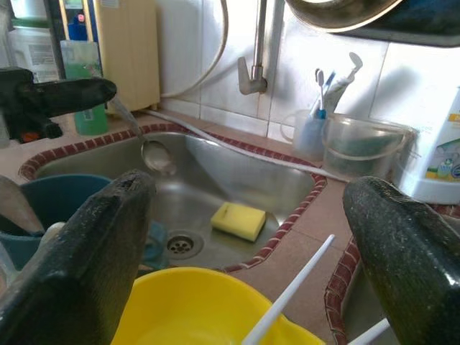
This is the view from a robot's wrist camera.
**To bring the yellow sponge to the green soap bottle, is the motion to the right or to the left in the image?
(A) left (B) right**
A

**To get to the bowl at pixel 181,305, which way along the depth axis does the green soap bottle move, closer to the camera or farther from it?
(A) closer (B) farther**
A

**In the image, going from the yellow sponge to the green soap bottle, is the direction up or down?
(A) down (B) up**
B

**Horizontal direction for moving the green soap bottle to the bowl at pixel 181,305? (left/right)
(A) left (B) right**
B

